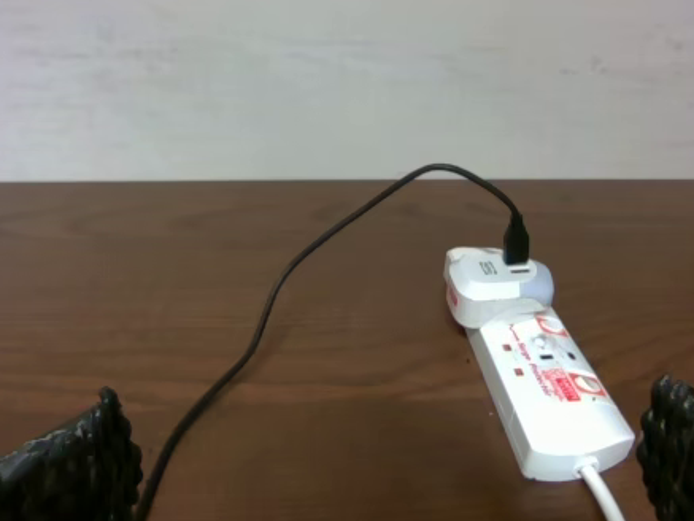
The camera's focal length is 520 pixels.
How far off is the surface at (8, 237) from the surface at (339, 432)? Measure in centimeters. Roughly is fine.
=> The distance is about 39 centimeters.
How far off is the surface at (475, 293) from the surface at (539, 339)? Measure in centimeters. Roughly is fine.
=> The distance is about 5 centimeters.
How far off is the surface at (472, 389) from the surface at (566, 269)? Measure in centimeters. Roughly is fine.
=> The distance is about 18 centimeters.
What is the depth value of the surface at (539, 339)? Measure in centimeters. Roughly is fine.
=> 34 centimeters.
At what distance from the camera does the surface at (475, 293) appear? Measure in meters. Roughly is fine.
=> Depth: 0.33 meters.
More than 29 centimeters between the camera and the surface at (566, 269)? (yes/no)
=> yes
